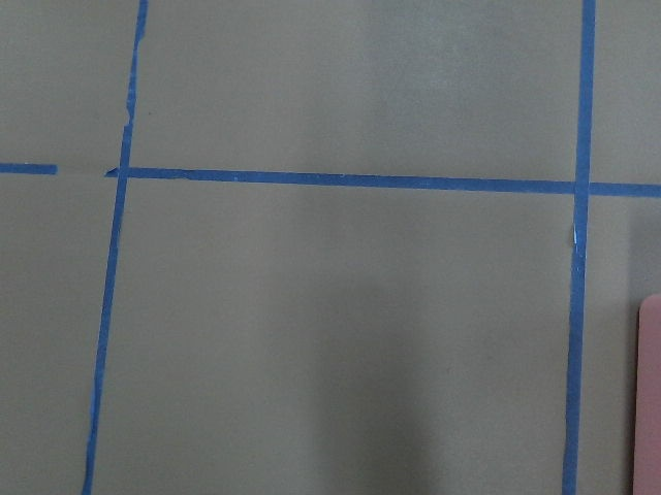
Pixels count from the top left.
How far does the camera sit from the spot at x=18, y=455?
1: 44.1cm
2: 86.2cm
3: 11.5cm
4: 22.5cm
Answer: 1
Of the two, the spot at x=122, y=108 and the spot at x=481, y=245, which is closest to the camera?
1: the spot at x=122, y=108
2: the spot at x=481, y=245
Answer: 2
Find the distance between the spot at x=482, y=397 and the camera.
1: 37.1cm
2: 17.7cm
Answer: 1
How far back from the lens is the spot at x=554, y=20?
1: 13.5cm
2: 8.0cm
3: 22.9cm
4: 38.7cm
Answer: 4
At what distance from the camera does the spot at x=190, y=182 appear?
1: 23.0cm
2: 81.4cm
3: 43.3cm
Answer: 3
